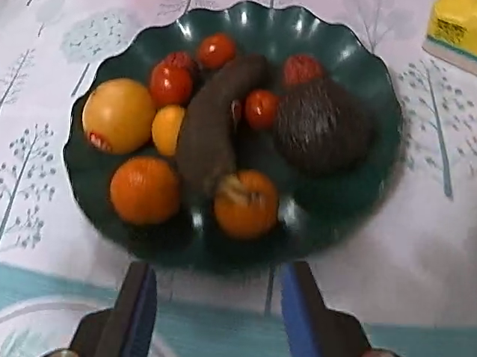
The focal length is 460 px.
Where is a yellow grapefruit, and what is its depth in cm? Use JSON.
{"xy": [117, 114], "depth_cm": 30.6}
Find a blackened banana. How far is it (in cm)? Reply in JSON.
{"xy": [217, 128], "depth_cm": 27.9}
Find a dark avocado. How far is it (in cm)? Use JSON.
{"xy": [321, 128], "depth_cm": 26.1}
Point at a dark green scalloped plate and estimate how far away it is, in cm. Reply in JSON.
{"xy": [374, 83], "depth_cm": 31.5}
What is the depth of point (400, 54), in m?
0.35
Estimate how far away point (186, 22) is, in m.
0.39
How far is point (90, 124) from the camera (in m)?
0.31
